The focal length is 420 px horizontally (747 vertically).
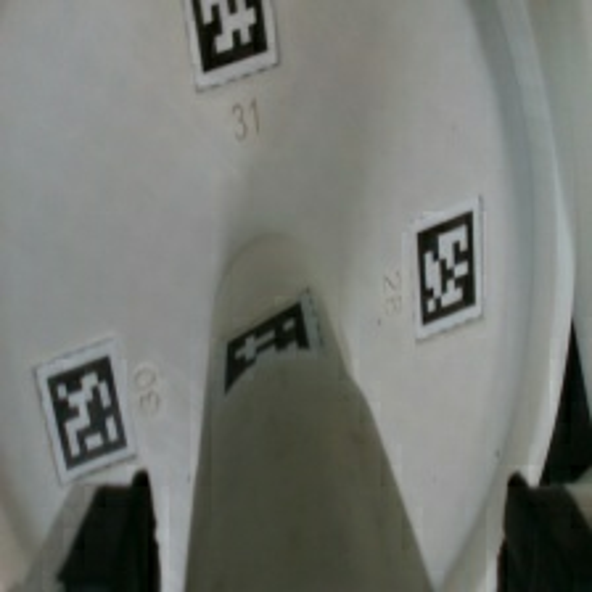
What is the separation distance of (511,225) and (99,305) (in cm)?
13.2

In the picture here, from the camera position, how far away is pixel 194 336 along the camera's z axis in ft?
0.435

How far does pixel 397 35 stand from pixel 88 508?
10.5 centimetres

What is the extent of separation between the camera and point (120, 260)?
0.410 feet

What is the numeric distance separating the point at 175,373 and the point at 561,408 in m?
0.145

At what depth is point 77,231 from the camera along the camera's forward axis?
122mm

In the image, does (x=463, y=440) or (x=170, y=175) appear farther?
(x=463, y=440)

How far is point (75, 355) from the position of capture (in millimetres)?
128

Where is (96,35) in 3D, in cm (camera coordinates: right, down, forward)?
(-5.5, -3.9, 11.4)

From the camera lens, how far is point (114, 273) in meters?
0.126

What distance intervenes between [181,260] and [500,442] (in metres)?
0.121

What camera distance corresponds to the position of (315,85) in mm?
124

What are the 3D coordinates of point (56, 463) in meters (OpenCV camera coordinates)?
(-0.078, 0.031, 0.134)

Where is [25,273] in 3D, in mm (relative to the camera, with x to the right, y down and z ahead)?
(-80, -3, 122)

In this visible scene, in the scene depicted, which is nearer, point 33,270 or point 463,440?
point 33,270

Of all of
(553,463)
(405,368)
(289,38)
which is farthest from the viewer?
(553,463)

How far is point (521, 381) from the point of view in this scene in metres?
0.150

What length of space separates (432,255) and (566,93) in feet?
0.148

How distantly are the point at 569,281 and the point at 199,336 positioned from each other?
4.65 inches

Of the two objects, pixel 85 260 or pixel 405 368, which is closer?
pixel 85 260

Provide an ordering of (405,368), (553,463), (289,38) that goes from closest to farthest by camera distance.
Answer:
1. (289,38)
2. (405,368)
3. (553,463)

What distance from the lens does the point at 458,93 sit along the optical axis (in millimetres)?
129

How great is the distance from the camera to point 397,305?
0.141 m
